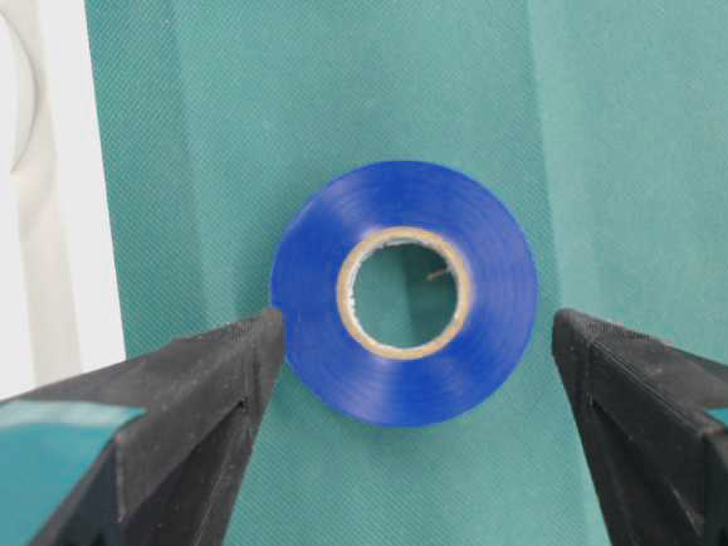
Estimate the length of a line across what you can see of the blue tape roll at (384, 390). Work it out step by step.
True span ≈ 7.3 cm
Edge pixels: (372, 165), (439, 421)
Apparent span = √((439 − 372)² + (421 − 165)²) = 265 px
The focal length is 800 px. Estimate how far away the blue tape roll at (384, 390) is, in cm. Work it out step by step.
Distance = focal length × true span / apparent span = 800 × 7.3 / 265 = 22.0 cm
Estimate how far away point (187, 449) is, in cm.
12.5
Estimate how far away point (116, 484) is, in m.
0.10
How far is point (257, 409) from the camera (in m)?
0.16
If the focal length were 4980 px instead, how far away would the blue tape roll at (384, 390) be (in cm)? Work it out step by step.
Distance = focal length × true span / apparent span = 4980 × 7.3 / 265 = 137.2 cm
